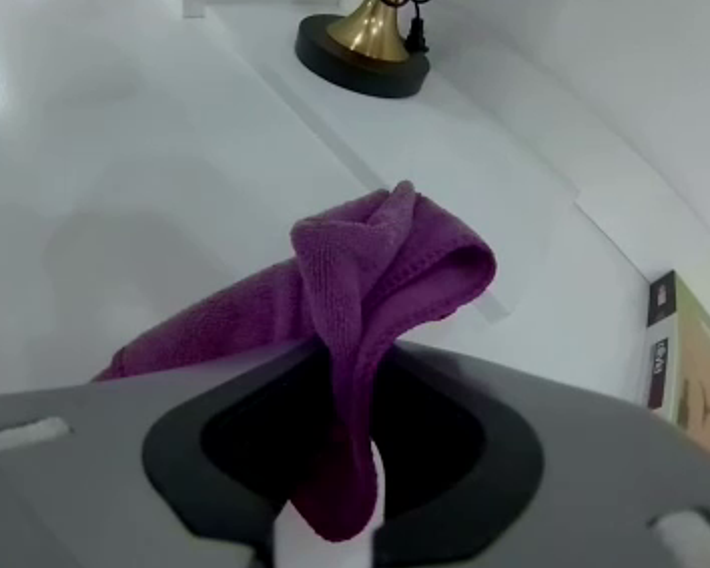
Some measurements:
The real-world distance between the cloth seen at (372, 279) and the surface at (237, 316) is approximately 5.0 cm.
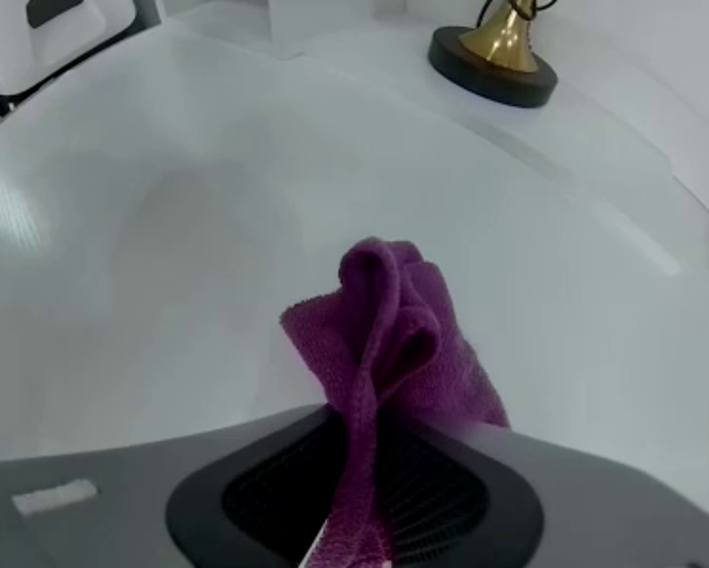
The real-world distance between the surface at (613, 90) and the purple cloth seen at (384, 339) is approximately 39.0 cm.
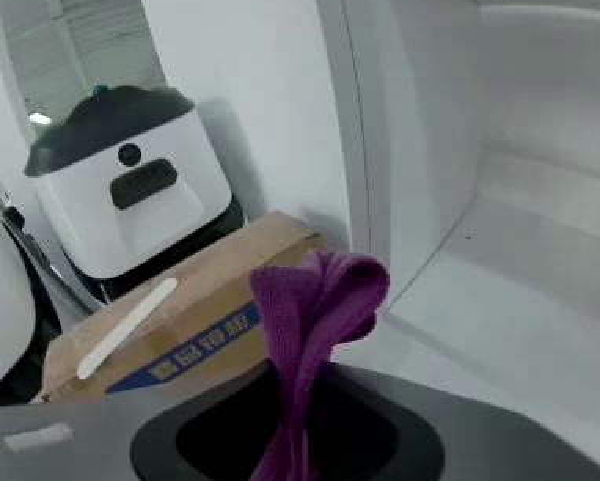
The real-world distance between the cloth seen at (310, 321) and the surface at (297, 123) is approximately 49.1 cm.
